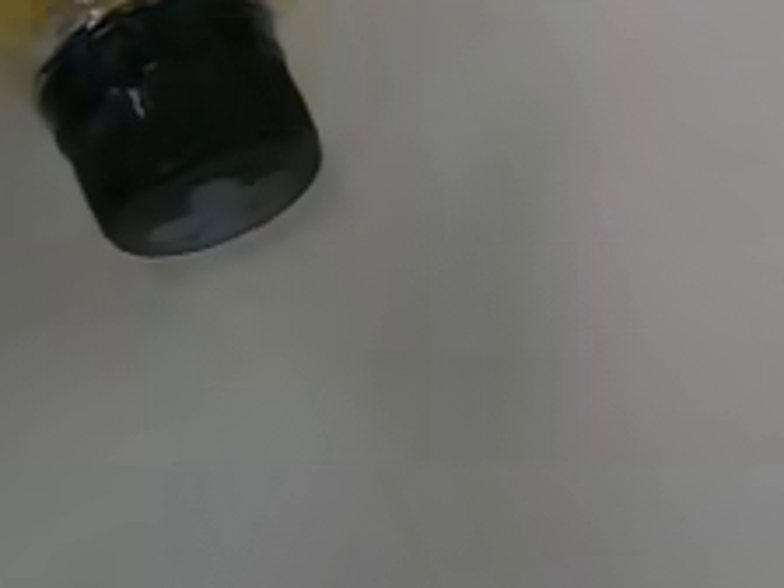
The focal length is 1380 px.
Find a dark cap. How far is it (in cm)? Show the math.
Location: (187, 120)
Edge pixels: (75, 168), (289, 73)
Size in the image = sqrt((289 - 75)^2 + (168 - 73)^2) = 234 px
Real size: about 2.9 cm
Depth = focal length * real size / size in the image = 1380 * 2.9 / 234 = 17.1 cm
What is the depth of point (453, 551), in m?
0.20
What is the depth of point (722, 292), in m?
0.22
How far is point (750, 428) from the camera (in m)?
0.21
